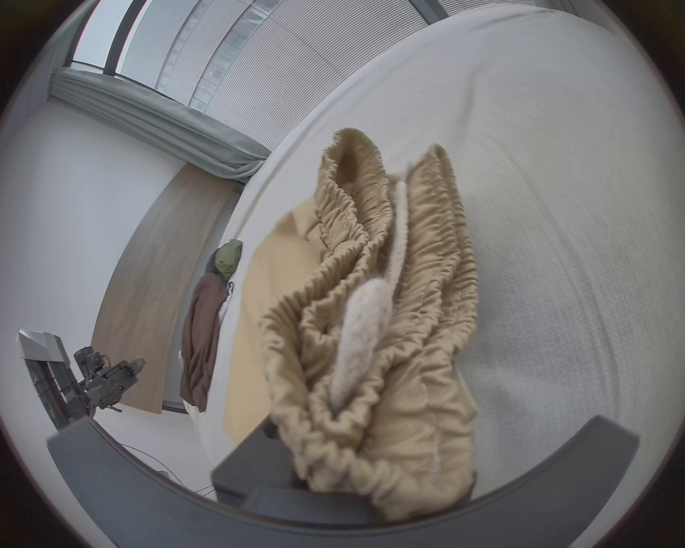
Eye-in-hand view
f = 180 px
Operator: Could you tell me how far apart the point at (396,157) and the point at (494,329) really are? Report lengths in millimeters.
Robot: 152 mm
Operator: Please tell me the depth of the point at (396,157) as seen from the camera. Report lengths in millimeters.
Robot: 144 mm
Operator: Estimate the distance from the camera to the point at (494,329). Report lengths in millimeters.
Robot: 62 mm
